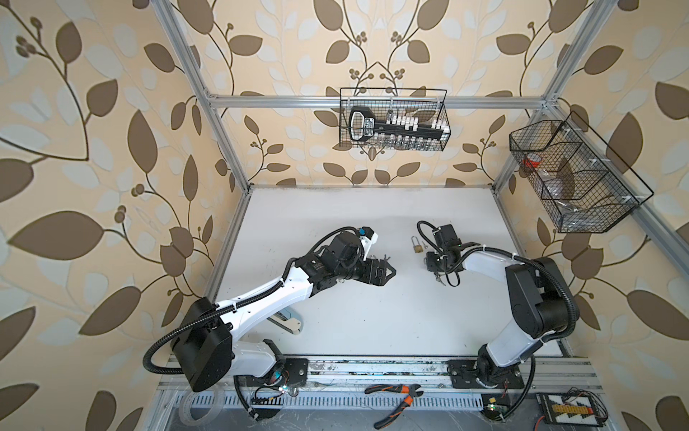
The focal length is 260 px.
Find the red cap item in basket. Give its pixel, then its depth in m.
(533, 159), 0.885 m
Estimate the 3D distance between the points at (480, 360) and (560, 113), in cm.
82.0
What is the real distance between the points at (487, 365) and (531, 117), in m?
0.878
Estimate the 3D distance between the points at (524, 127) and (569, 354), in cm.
72.7
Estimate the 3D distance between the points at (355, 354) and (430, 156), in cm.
81.8
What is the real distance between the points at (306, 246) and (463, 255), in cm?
41.0
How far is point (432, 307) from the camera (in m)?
0.877
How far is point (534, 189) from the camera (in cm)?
79.3
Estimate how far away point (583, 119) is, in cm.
77.3
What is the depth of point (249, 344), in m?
0.591
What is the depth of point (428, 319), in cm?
85.4
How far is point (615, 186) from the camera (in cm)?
66.4
